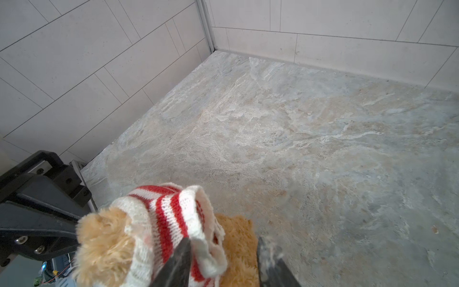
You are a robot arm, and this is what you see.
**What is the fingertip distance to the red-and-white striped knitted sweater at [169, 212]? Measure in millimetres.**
Distance is 36mm.

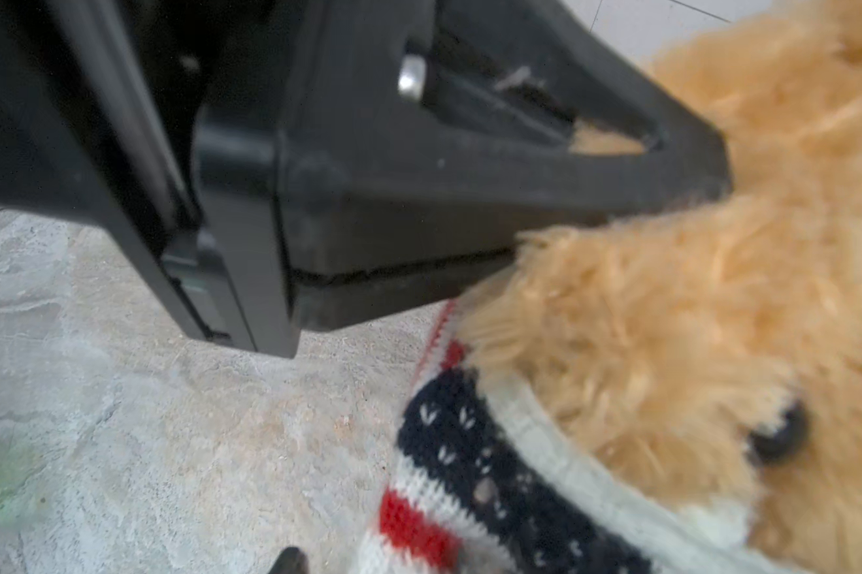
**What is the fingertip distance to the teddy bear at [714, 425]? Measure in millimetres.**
Distance is 70mm.

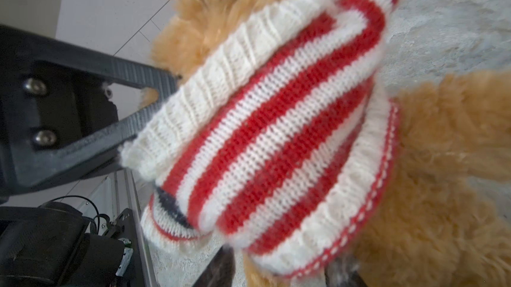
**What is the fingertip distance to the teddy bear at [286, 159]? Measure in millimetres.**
Distance is 57mm.

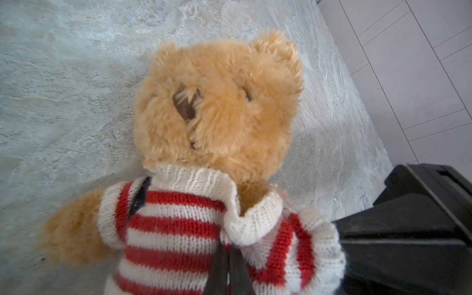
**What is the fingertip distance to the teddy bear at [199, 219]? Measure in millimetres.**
Distance is 27mm.

